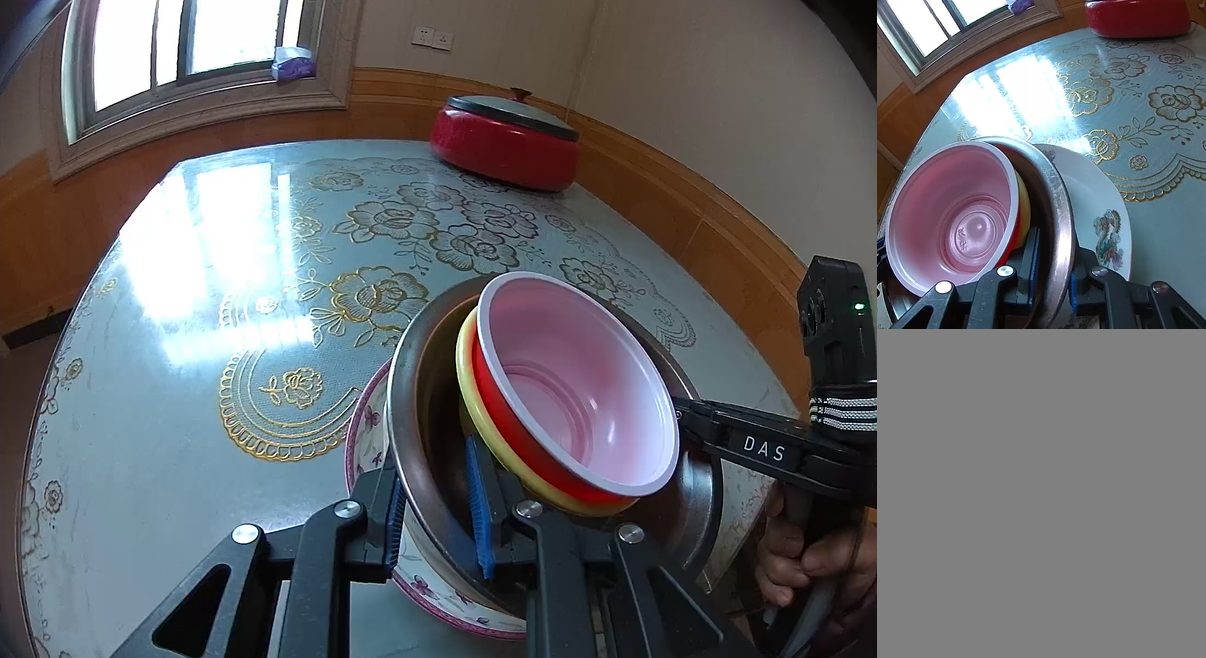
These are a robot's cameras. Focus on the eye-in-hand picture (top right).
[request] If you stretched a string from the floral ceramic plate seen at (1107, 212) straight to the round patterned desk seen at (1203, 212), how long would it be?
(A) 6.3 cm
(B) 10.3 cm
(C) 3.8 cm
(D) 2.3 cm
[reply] B
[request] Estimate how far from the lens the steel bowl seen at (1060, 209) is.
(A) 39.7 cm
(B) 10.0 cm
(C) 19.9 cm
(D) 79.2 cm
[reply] B
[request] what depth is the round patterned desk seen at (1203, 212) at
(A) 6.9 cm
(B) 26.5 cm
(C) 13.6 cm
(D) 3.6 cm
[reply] C
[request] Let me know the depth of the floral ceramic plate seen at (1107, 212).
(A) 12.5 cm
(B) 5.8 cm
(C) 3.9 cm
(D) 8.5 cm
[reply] A
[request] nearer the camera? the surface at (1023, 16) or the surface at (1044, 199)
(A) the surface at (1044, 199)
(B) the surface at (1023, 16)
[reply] A
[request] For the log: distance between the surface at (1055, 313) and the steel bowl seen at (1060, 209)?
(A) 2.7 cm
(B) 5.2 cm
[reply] B
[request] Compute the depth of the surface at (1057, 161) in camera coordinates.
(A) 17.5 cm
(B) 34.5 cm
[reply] A
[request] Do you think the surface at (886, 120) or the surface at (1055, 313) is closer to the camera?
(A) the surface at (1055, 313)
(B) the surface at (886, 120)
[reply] A
